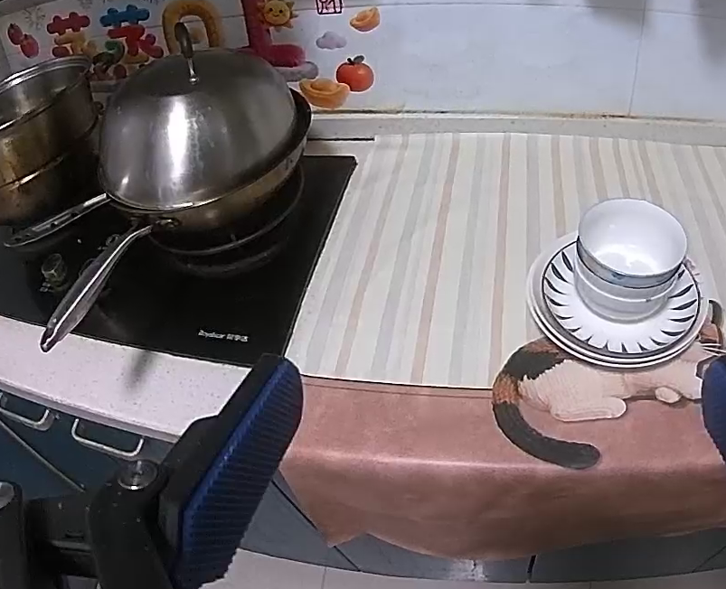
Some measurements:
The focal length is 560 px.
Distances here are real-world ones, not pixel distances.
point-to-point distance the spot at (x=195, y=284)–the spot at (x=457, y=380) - 37.0 cm.
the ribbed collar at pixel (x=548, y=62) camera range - No ribbed collar visible.
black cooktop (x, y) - (x=171, y=278)
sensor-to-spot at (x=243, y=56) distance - 67.0 cm.
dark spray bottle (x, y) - Not in the image.
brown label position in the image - Not found.
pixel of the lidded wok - (x=198, y=143)
